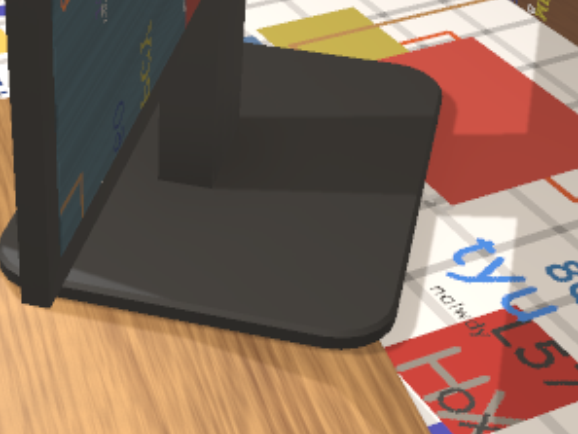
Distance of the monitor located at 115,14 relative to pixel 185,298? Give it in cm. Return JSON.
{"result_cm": 20.7}
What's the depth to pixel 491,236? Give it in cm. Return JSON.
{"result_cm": 62.5}
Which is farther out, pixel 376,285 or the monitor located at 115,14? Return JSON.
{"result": "pixel 376,285"}
